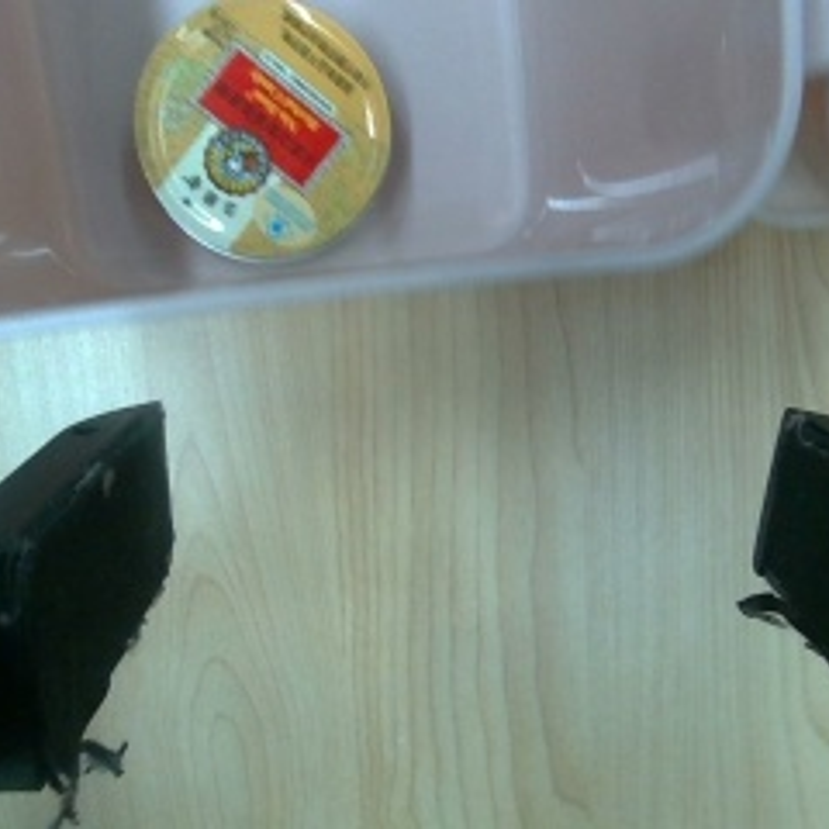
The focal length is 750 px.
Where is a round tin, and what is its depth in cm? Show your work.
Location: (260, 94)
Opposite edges: (136, 131), (388, 131)
Apparent size = 388 - 136 = 252 px
Real size ≈ 6.8 cm
Depth = focal length · real size / apparent size = 750 · 6.8 / 252 = 20.2 cm
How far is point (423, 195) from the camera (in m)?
0.234
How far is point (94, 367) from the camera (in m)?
0.238
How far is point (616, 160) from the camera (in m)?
0.238
